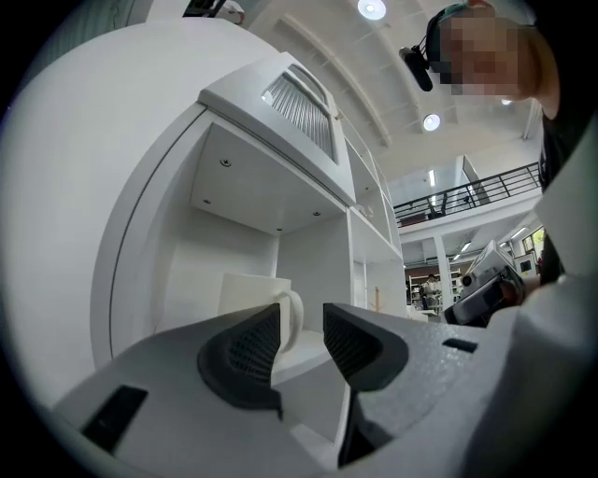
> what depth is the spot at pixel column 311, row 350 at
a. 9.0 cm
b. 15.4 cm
b
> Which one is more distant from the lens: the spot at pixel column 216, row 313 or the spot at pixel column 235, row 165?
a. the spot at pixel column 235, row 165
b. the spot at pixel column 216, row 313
b
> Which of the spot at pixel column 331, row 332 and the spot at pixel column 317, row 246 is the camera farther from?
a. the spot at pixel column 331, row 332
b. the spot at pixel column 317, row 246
b
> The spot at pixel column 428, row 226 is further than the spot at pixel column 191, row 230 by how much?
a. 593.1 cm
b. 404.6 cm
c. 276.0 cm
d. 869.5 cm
c
